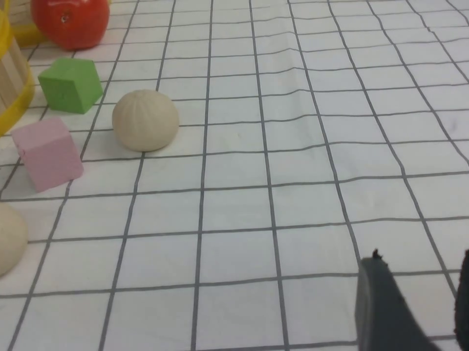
How far is the pink cube at x=42, y=139 to the green cube at x=70, y=84 in centimeters?
Answer:
The distance is about 8.7 centimeters.
I'm curious how wide the green cube at x=70, y=84 is. [centimeters]
Answer:
Just about 4.8 centimeters.
Estimate the camera's range to the pink cube at x=42, y=139. [centimeters]
Answer:
Estimated at 30.4 centimeters.
Estimate the camera's range to the green cube at x=70, y=84. [centimeters]
Answer:
Roughly 37.3 centimeters.
